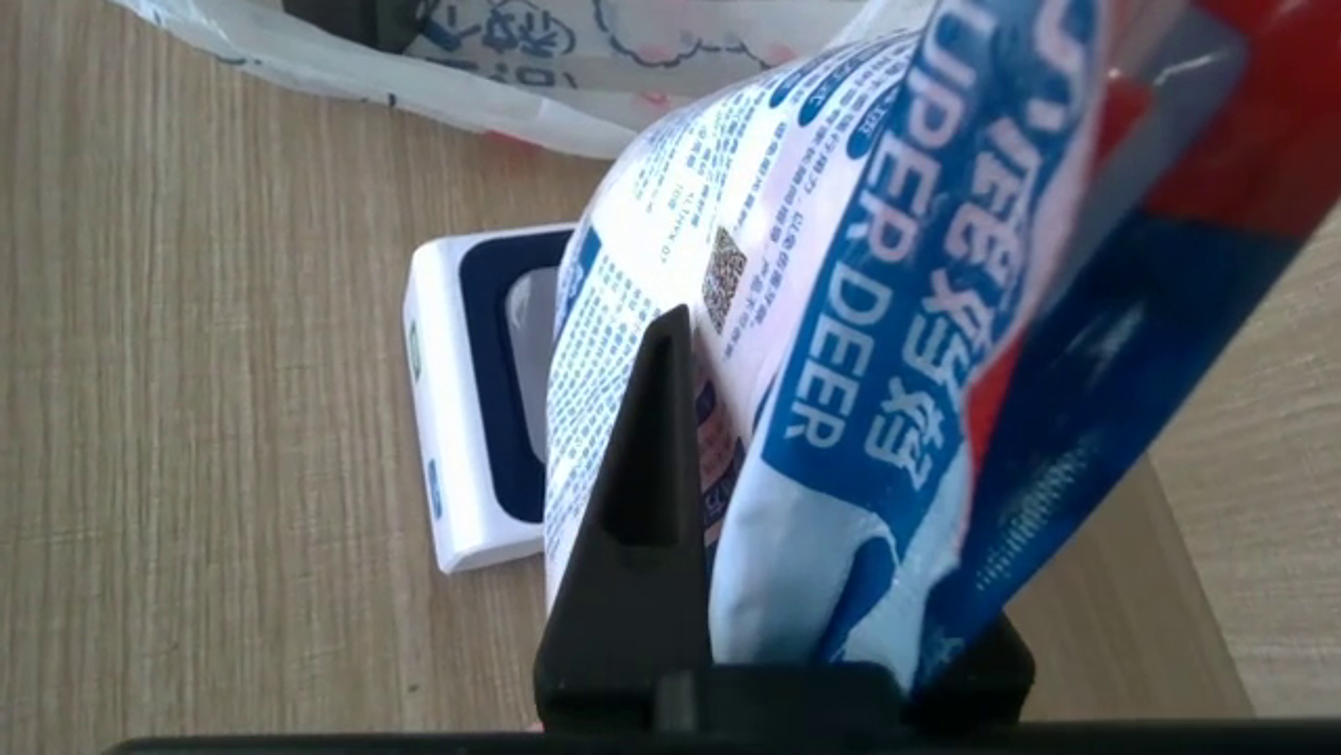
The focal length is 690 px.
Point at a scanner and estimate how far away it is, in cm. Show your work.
Position in the image: (480, 399)
Endpoints: (459, 570), (491, 234)
Apparent span = sqrt((491 - 459)^2 + (570 - 234)^2) = 338 px
Actual span: about 10.0 cm
Depth = focal length * actual span / apparent span = 690 * 10.0 / 338 = 20.4 cm
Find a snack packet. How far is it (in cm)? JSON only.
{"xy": [881, 294], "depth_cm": 5.7}
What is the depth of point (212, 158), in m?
0.25
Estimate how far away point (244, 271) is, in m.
0.24
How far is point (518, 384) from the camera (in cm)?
19.8
